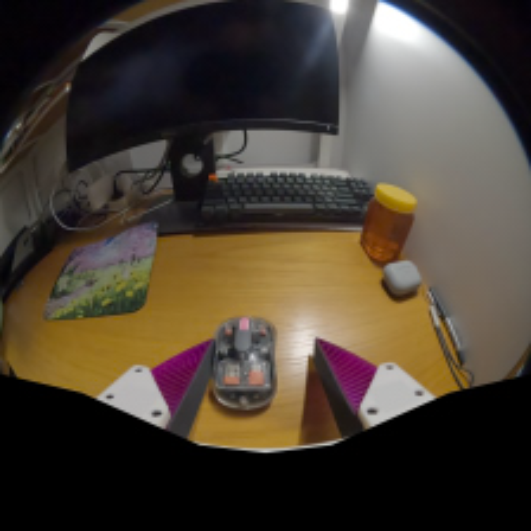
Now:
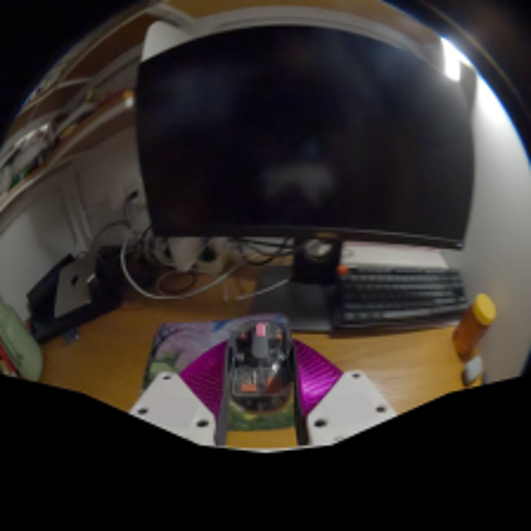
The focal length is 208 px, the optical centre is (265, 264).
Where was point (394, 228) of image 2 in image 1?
[232, 116]
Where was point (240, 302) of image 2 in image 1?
[131, 222]
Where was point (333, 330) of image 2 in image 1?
[196, 230]
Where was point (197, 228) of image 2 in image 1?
[91, 155]
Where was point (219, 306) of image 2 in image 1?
[114, 229]
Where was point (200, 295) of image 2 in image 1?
[104, 225]
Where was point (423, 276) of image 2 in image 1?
[308, 179]
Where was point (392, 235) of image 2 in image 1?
[231, 122]
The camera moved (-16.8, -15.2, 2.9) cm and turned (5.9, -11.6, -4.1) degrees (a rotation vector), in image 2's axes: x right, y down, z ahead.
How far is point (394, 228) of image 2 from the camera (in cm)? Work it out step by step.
In image 1: (232, 116)
Lens distortion: too large to triangulate
Depth by eye ≈ 25.6 cm
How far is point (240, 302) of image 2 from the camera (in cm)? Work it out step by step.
In image 1: (131, 222)
Lens distortion: too large to triangulate
Depth by eye ≈ 43.9 cm
